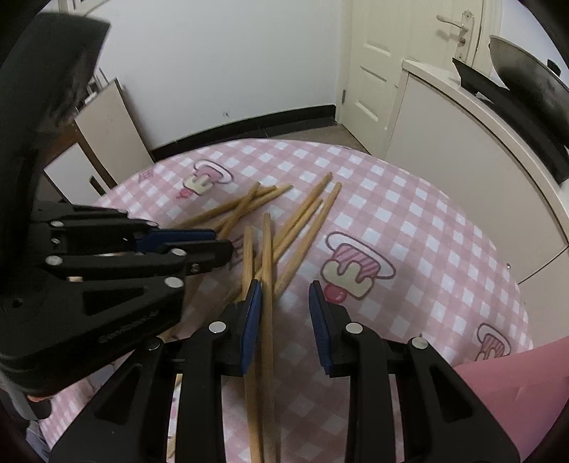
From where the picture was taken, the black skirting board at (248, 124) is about 135 cm away.
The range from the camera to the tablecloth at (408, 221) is 15 cm.
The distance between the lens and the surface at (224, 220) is 16 cm.
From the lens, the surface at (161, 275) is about 8 cm away.
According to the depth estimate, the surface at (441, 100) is 23 cm from the camera.
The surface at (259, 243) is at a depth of 15 cm.
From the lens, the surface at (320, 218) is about 16 cm away.
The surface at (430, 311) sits 12 cm from the camera.
